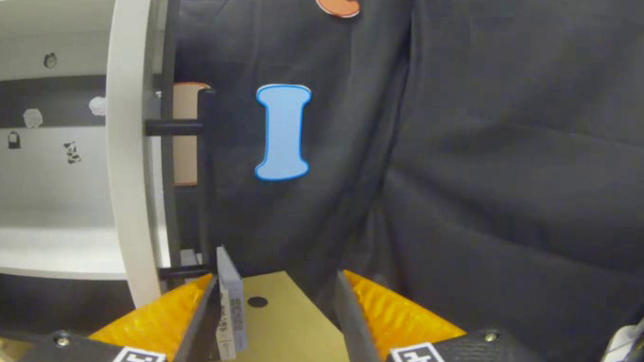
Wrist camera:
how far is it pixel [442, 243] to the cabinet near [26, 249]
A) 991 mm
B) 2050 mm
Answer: A)
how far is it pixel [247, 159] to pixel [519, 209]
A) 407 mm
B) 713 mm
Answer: B)
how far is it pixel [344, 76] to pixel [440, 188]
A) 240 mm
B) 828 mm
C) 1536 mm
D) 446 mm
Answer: D)
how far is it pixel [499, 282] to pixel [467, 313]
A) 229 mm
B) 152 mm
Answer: B)
